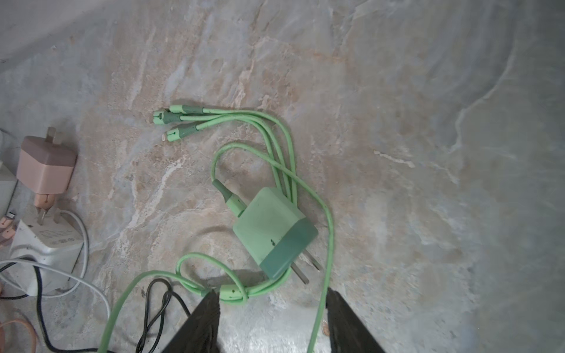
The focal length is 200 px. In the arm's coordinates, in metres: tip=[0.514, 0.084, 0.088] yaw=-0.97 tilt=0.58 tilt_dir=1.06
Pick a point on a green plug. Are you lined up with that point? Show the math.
Green plug: at (272, 226)
Spot straight below the gripper: (285, 275)
Offset right in the image ≈ -0.007 m
Offset up in the image ≈ 0.030 m
Image right, in the arm's axes = (cos(yaw), sin(yaw)) = (cos(-0.97), sin(-0.97)) = (0.565, -0.825)
Image up, in the arm's axes = (-sin(yaw), cos(yaw)) = (0.825, 0.565)
Move = offset right × image right + offset up × image up = -0.007 × (0.565, -0.825) + 0.030 × (0.825, 0.565) = (0.021, 0.023) m
Target = tip + move = (0.514, 0.084) + (0.021, 0.023) = (0.535, 0.107) m
Length of the move = √(0.021² + 0.023²) = 0.031 m
Lined up (within 0.02 m)? 0.031 ≥ 0.02, so no
